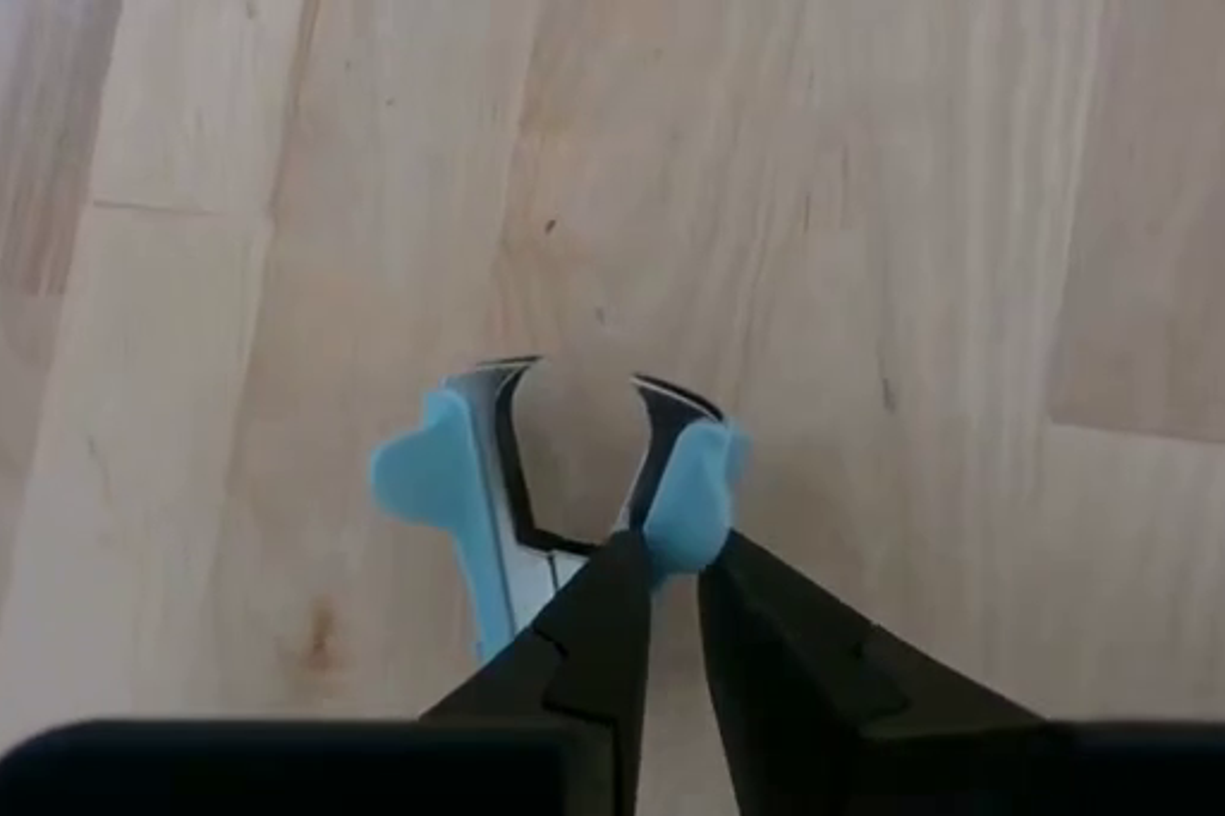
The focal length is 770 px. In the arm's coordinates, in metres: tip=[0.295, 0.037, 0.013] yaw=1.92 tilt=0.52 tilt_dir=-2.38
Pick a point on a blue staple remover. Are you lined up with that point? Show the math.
Blue staple remover: at (458, 479)
Going straight down, the gripper lands at: (683, 548)
Error right in the image ≈ -0.032 m
Error up in the image ≈ 0.011 m
Image right, in the arm's axes = (cos(yaw), sin(yaw)) = (cos(1.92), sin(1.92)) = (-0.342, 0.940)
Image up, in the arm's axes = (-sin(yaw), cos(yaw)) = (-0.940, -0.342)
Move = error right * image right + error up * image up = -0.032 * (-0.342, 0.940) + 0.011 * (-0.940, -0.342) = (0.001, -0.034) m
New position = tip + move = (0.295, 0.037) + (0.001, -0.034) = (0.296, 0.003) m
Distance to move = sqrt(0.001^2 + (-0.034)^2) = 0.034 m
Lined up (within 0.02 m)? 0.034 >= 0.02, so no
